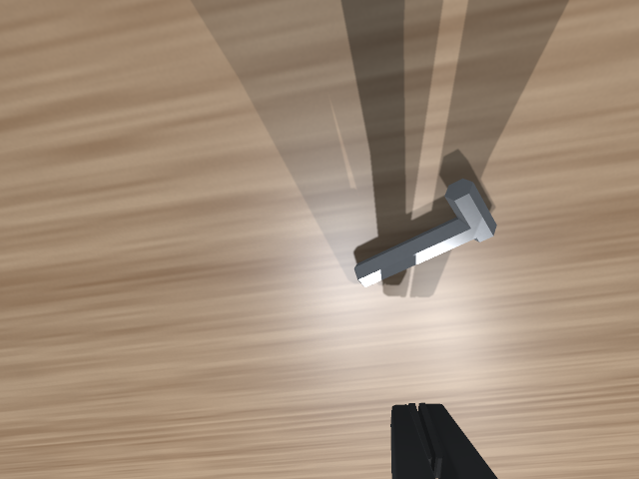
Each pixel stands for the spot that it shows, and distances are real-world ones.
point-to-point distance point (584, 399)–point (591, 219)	9 cm
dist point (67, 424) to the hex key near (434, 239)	16 cm
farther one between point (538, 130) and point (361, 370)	point (361, 370)
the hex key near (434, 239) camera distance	11 cm
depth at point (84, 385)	16 cm
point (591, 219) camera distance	11 cm
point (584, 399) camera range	16 cm
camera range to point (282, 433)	18 cm
